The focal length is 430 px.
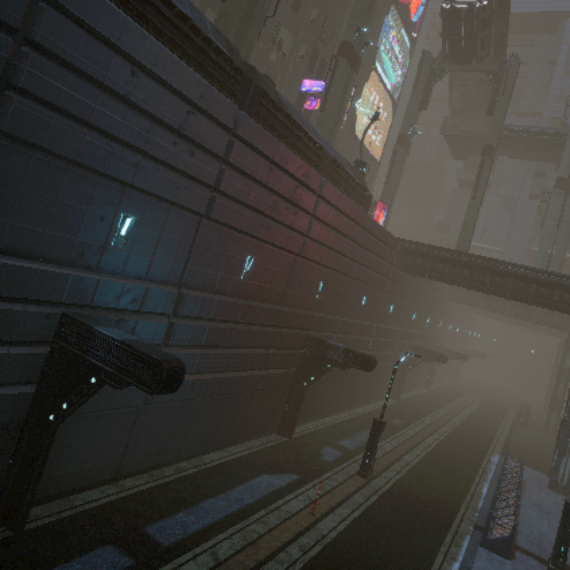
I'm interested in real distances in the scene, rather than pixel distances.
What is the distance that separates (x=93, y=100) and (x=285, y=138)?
828 cm

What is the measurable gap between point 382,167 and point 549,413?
1805 inches

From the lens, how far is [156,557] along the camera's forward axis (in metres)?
11.1

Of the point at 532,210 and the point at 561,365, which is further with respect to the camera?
the point at 532,210

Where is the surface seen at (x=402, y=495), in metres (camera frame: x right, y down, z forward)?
(4.95, 8.68, 17.99)

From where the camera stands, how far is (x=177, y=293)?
1360cm

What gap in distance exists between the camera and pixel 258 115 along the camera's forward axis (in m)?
15.3

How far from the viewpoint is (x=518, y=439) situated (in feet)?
112

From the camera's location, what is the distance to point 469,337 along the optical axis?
2677 inches

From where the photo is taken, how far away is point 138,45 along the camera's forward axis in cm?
1040

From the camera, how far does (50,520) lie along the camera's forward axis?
1149 cm

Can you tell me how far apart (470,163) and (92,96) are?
55494 millimetres

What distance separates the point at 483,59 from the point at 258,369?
30.9m

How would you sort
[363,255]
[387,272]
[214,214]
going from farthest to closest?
1. [387,272]
2. [363,255]
3. [214,214]

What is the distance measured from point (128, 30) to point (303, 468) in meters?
16.2

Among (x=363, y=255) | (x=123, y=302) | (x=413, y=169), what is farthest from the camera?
(x=413, y=169)

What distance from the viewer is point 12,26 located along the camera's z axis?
8428 mm

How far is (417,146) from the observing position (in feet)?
213

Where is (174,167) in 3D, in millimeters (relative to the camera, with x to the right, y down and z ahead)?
(-3006, -3293, 12259)

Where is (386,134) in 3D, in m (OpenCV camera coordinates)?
(11.33, -16.81, 45.96)

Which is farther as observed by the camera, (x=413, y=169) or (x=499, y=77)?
(x=413, y=169)

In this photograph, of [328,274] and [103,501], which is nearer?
[103,501]

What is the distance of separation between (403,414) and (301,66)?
27.1 meters
